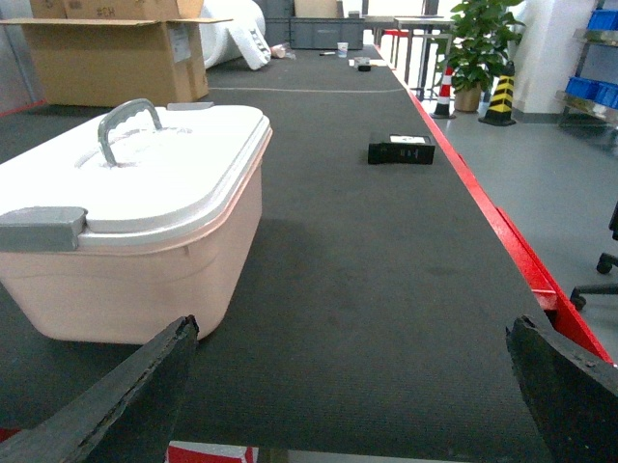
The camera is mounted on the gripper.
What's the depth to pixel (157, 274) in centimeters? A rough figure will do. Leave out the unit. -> 30
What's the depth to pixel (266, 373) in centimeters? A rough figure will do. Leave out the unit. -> 36
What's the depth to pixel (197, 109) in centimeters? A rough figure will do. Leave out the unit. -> 53
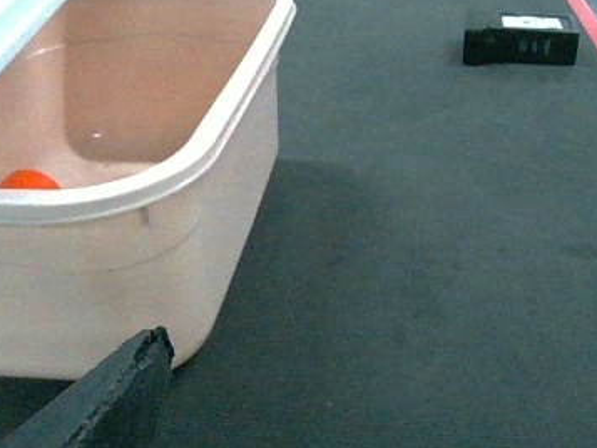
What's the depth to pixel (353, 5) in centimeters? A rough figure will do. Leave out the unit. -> 103
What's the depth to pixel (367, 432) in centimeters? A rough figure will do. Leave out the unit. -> 36
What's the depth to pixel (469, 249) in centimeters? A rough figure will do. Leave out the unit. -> 48
